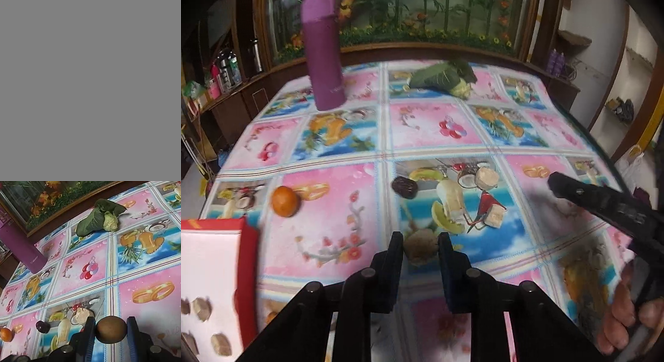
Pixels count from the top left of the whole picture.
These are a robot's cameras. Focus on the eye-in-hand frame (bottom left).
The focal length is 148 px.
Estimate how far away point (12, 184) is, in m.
0.91
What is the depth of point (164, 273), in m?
0.18
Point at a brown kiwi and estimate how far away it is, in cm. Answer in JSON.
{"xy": [111, 329], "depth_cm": 10.9}
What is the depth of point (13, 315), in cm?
31.5
